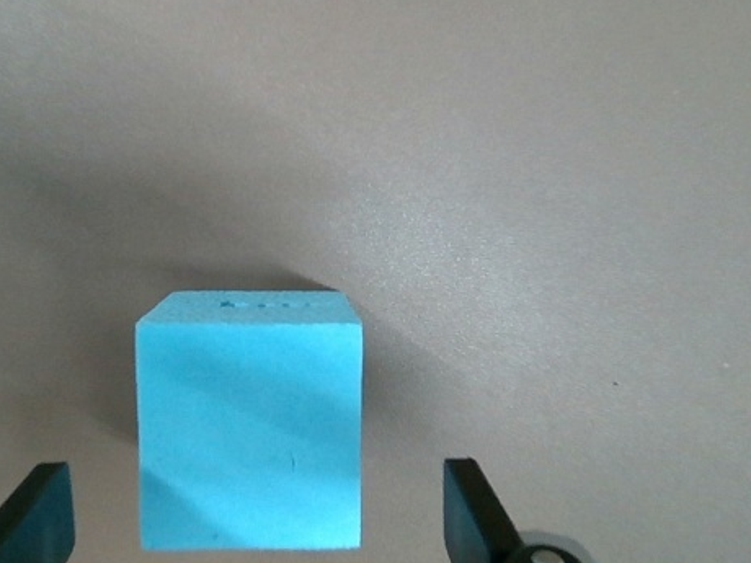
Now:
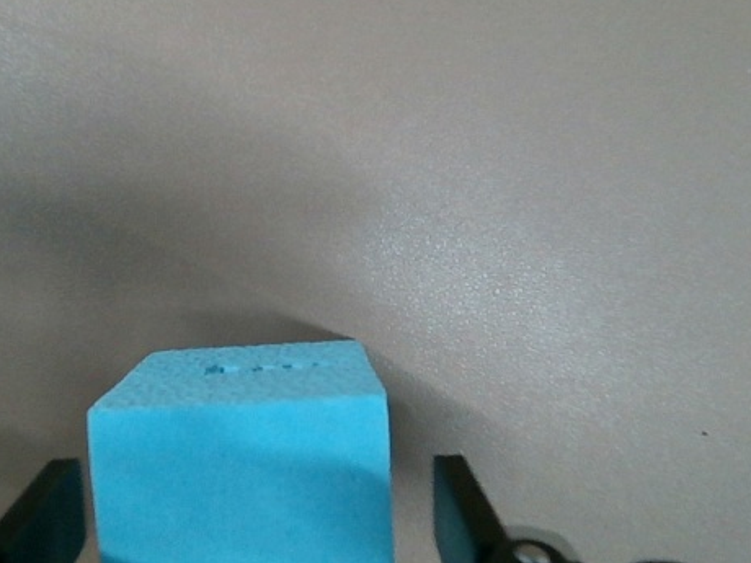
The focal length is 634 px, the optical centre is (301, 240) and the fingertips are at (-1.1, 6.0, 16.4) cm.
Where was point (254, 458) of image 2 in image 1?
[261, 369]
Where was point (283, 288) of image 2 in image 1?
[283, 244]
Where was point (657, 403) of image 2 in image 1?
[579, 358]
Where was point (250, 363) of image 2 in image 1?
[255, 301]
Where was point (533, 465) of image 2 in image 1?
[477, 401]
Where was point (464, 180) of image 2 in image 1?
[437, 166]
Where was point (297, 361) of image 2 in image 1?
[293, 302]
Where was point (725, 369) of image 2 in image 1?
[638, 332]
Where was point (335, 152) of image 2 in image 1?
[333, 137]
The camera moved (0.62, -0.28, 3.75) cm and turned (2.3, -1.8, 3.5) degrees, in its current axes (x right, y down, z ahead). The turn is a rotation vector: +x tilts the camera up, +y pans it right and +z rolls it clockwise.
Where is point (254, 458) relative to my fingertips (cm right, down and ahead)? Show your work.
Same point in image 1: (261, 369)
Lens distortion: small
Without the rotation = (261, 369) rotated by (-2.3, 1.8, -3.5) degrees = (289, 397)
Disparity in y = 397 - 458 = -61 px
Pixels from centre = 397 - 240 = 157 px
Depth = (focal length × move down - pixels from centre × move ahead) / disparity = (634 × (-0.28) - 157 × 3.75) / (-61) = (-177.52 - 588.75) / (-61) = -766.27 / (-61) = 12.6 cm
Right of the camera = (x - centre x) × depth / focal length = (254 - 301) × 12.6 / 634 = -0.9 cm
Down from the camera = (y - centre y) × depth / focal length = (458 - 240) × 12.6 / 634 = 4.3 cm
Offset = (right, down, depth) - fingertips = (-0.9, 4.3, 12.6) - (-1.1, 6.0, 16.4) = (0.2, -1.7, -3.8) cm
If I closed now, would that point be between the fingertips? no
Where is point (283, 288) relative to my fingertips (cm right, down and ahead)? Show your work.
Same point in image 1: (283, 244)
Lens distortion: small
Without the rotation = (283, 244) rotated by (-2.3, 1.8, -3.5) degrees = (304, 270)
Disparity in x = 304 - 283 = 21 px
Pixels from centre = 304 - 301 = 3 px
Depth = (focal length × move right - pixels from centre × move ahead) / disparity = (634 × 0.62 - 3 × 3.75) / 21 = (393.08 - 11.25) / 21 = 381.83 / 21 = 18.2 cm
Right of the camera = (x - centre x) × depth / focal length = (283 - 301) × 18.2 / 634 = -0.5 cm
Down from the camera = (y - centre y) × depth / focal length = (288 - 240) × 18.2 / 634 = 1.4 cm
Offset = (right, down, depth) - fingertips = (-0.5, 1.4, 18.2) - (-1.1, 6.0, 16.4) = (0.6, -4.6, 1.8) cm
If I closed now, would that point be between the fingertips? no
